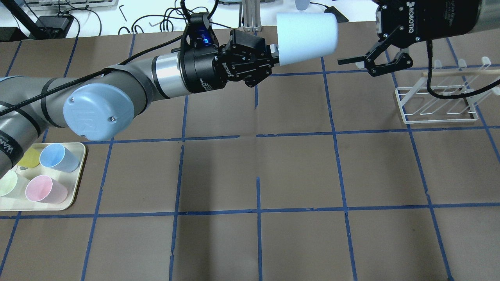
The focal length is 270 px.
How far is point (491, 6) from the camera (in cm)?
33.5
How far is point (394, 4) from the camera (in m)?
0.373
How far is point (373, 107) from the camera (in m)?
0.902
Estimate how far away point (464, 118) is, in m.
0.869
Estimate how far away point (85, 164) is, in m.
0.873
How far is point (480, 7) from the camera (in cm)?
33.9
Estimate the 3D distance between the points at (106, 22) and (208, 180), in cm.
94.9
